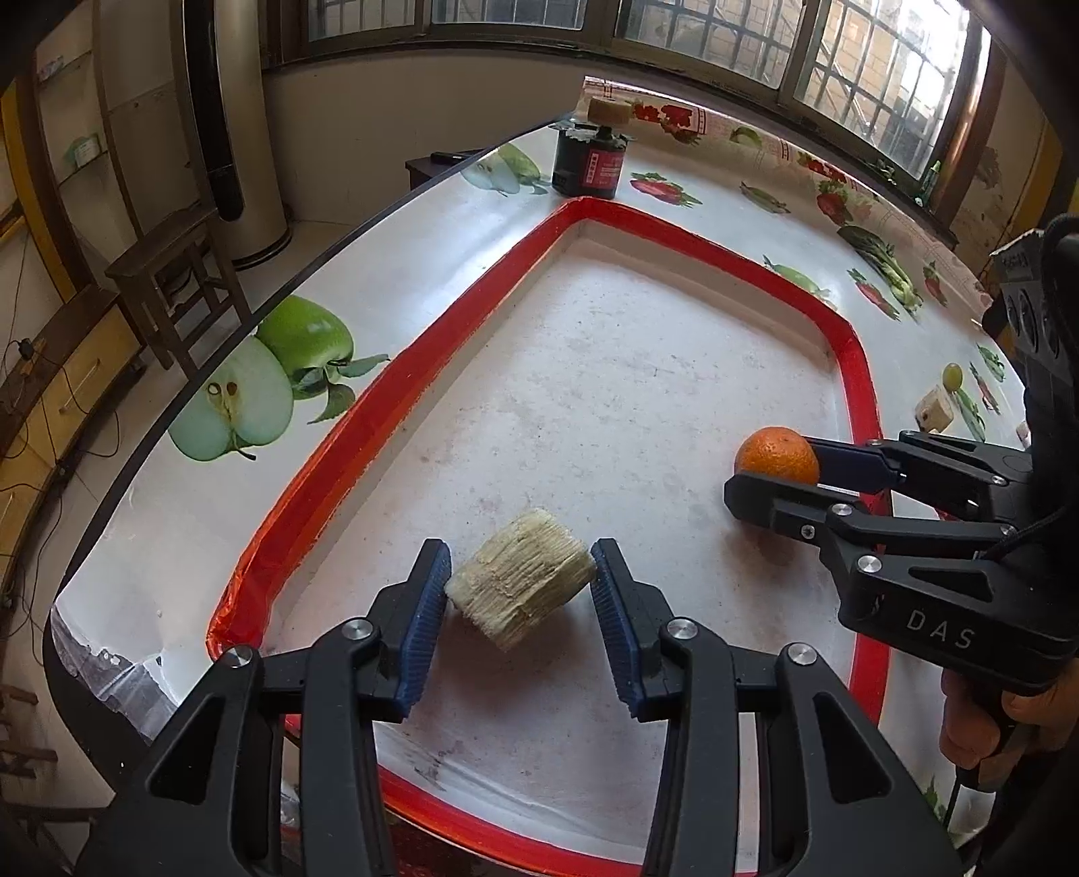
- For a 2.3 cm opening, is the beige cut chunk seen at <530, 567> narrow enough?
- no
- Estimate the distance that separates the beige cut chunk seen at <530, 567> and the orange seen at <777, 452>.
- 10 cm
- Along the viewing direction, how far away is the orange seen at <777, 452>?
- 13 cm
